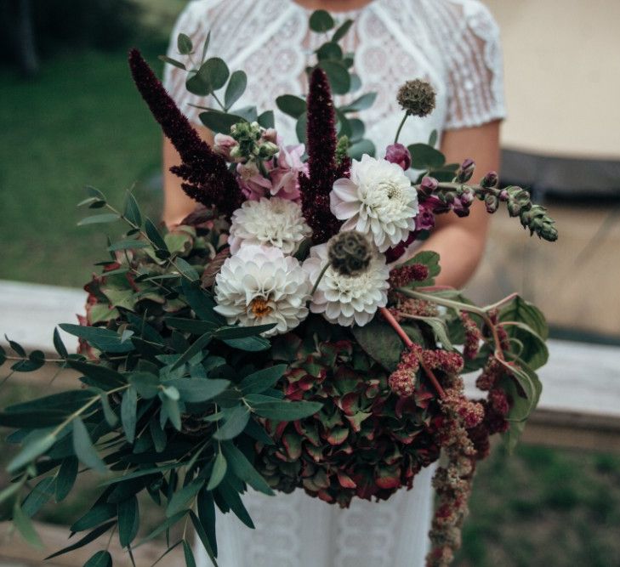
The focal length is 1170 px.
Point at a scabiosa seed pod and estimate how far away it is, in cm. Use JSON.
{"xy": [349, 252], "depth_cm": 96.6}
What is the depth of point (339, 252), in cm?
97.0
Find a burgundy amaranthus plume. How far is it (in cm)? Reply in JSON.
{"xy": [320, 161], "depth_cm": 105.1}
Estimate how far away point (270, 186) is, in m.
1.119
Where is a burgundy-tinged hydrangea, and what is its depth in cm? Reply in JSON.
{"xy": [348, 427], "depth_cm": 111.9}
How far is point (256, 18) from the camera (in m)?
1.597
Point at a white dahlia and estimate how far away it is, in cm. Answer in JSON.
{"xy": [376, 201], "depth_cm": 105.9}
